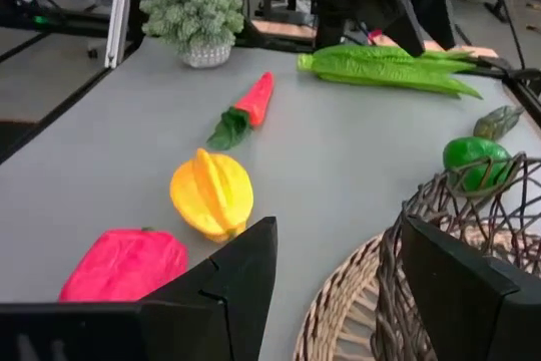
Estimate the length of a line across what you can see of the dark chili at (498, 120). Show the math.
Physical size ≈ 4.0 cm
Opposite edges: (492, 111), (506, 134)
Size in the image = √((506 − 492)² + (134 − 111)²) = 27 px
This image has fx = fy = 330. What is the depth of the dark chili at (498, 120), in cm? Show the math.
Depth = focal length × physical size ÷ size in the image = 330 × 4.0 ÷ 27 = 48.9 cm
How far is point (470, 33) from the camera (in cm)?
333.7
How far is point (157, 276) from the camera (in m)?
0.23
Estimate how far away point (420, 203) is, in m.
0.23
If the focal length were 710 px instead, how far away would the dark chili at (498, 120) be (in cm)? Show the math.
Depth = focal length × physical size ÷ size in the image = 710 × 4.0 ÷ 27 = 105.2 cm
